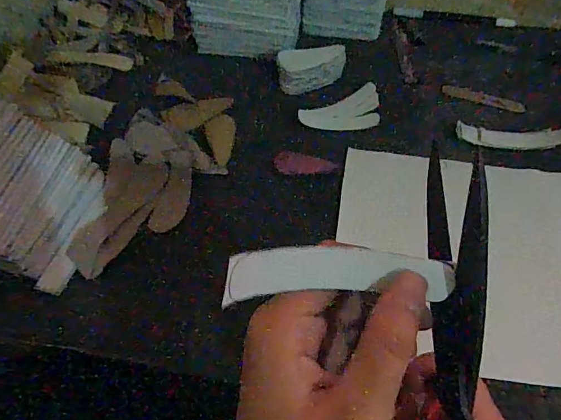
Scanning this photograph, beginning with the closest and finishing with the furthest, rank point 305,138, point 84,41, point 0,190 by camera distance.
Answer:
point 0,190, point 305,138, point 84,41

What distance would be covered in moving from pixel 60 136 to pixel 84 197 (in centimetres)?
5.5

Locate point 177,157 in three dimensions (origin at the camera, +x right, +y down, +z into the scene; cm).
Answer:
(-9.6, -5.0, 41.2)

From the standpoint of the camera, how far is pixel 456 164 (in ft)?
1.338

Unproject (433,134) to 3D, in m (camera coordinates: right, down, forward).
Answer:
(0.155, -0.077, 0.431)

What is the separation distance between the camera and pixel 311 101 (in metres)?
0.449

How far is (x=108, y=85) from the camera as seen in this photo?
1.524 ft

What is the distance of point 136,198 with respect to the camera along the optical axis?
39.3 cm

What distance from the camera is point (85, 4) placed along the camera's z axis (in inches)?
18.74

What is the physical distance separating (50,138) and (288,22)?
273 millimetres

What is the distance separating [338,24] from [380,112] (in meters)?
0.124

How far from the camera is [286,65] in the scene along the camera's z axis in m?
0.438

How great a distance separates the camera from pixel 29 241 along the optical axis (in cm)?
35.1

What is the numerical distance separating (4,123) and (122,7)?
0.219m

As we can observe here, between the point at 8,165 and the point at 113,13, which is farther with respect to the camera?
the point at 113,13

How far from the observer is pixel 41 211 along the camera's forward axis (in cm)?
36.1

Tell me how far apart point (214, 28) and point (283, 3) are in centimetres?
8.1

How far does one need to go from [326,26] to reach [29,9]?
1.003ft

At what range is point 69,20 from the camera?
46.8 cm

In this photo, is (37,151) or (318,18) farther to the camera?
(318,18)

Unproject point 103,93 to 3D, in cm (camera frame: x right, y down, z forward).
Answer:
(-18.4, -12.1, 45.8)

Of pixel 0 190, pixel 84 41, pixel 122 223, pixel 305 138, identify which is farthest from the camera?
pixel 84 41
